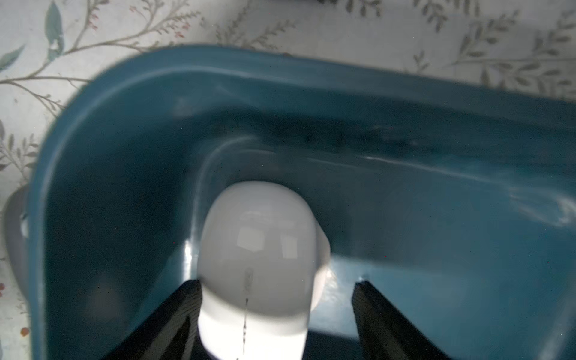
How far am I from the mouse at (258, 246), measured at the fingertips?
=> 2.6 cm
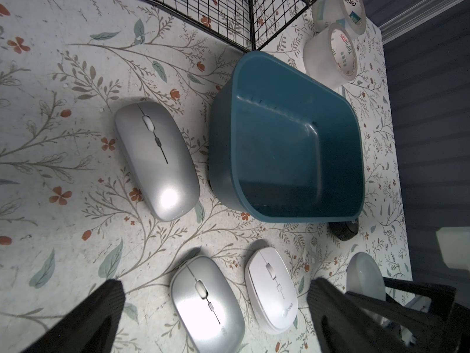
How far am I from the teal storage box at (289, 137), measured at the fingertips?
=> 26.6 cm
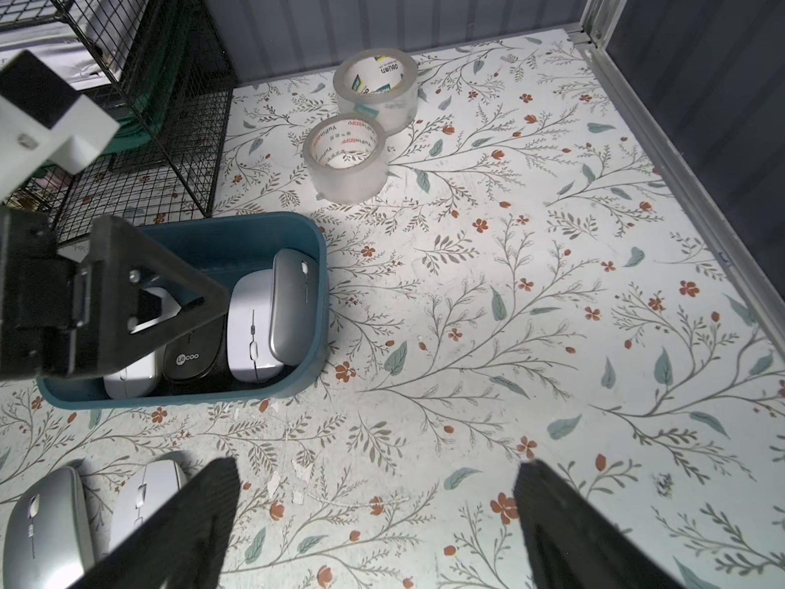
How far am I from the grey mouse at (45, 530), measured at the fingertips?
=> 33.2 cm
